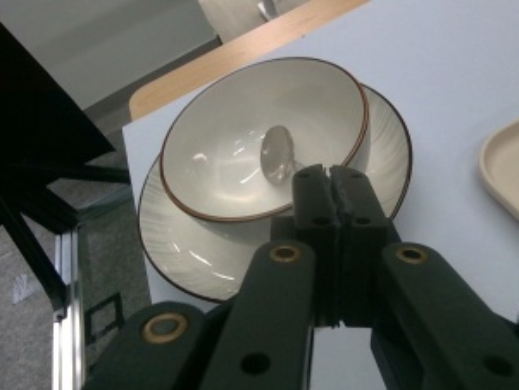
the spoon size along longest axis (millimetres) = 35
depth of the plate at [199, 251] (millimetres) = 231
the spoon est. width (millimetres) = 20
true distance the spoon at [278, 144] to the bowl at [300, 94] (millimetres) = 34
